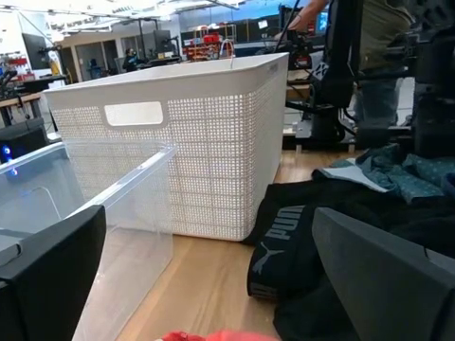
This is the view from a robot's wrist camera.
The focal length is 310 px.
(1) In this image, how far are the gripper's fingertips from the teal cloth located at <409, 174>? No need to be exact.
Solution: Approximately 422 millimetres.
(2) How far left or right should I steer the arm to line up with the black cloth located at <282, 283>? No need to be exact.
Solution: 77 millimetres to the right.
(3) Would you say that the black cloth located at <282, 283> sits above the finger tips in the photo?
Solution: No.
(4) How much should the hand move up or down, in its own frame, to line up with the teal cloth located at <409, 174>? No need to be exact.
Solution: 87 millimetres down.
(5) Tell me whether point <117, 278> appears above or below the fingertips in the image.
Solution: Below.
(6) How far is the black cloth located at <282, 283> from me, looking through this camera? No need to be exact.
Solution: Approximately 269 millimetres.
